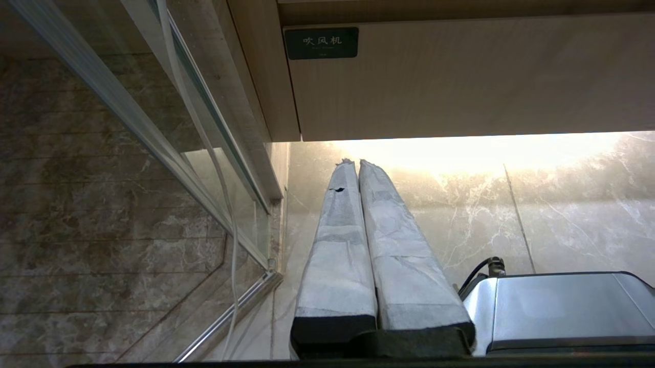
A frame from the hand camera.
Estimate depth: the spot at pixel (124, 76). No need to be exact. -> The camera is 22 centimeters from the spot at pixel (124, 76).
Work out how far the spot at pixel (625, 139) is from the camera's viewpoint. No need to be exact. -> Close to 86 centimeters.
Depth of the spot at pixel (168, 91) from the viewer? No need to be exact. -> 27 centimeters.
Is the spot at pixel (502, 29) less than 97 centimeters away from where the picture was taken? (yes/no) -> Yes.
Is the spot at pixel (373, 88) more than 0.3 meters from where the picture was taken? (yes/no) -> Yes.
